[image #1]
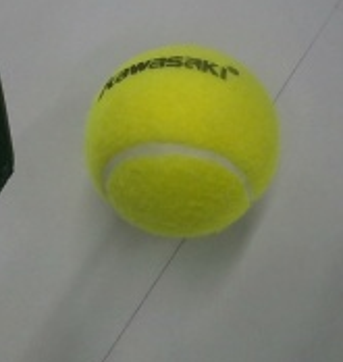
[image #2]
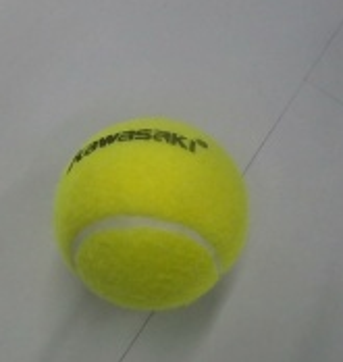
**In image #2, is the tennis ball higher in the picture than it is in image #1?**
no

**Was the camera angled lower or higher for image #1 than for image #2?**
lower

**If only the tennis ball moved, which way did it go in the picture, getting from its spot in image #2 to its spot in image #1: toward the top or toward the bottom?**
toward the top

